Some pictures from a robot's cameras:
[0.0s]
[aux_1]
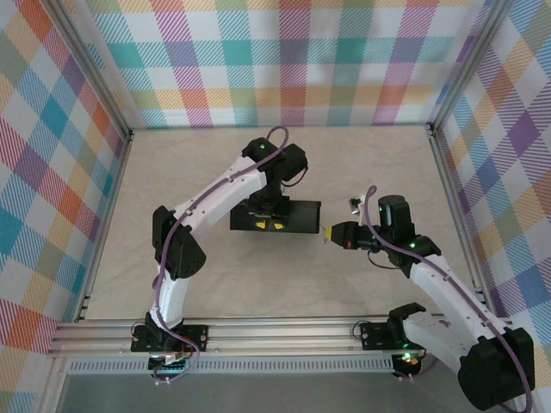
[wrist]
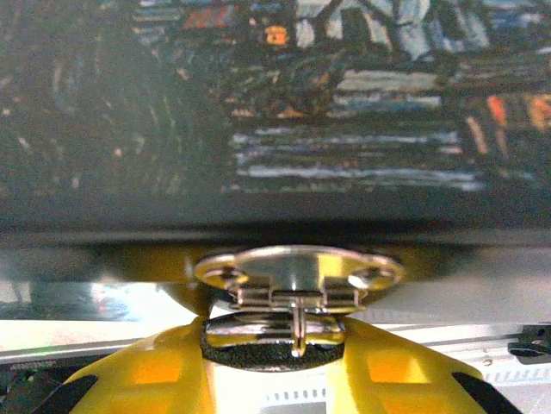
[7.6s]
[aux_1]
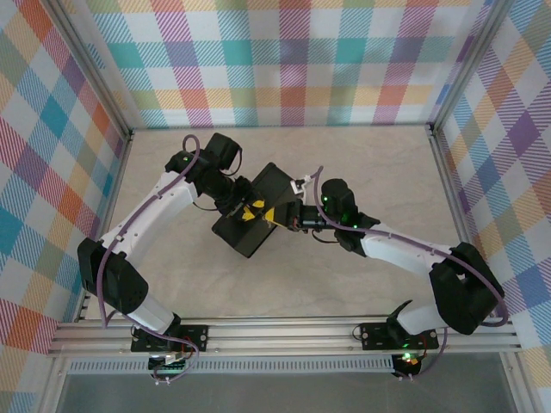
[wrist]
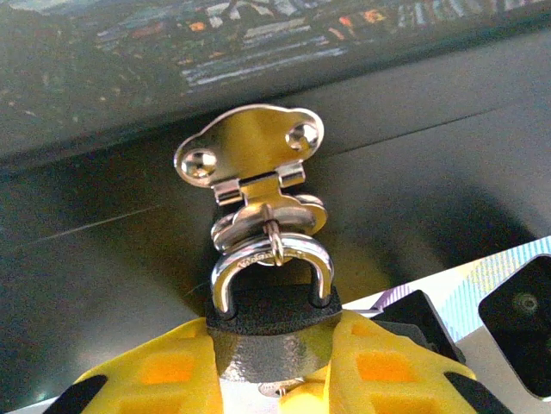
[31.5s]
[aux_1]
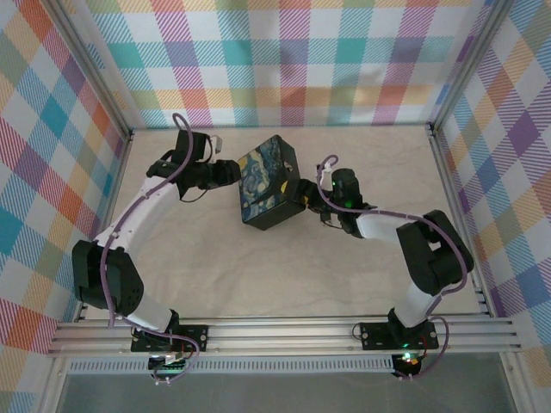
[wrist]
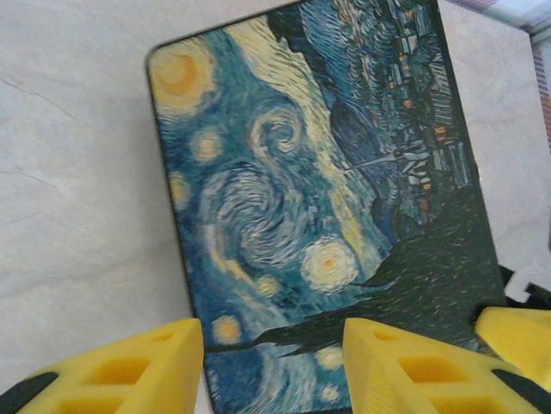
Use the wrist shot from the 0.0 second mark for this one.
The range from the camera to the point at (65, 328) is 13.1 inches.
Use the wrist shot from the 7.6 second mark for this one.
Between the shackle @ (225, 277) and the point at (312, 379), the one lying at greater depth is the point at (312, 379).
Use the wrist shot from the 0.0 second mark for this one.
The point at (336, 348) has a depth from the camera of 3.0 inches.
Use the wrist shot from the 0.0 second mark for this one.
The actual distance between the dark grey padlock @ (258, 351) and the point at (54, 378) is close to 14.9 inches.
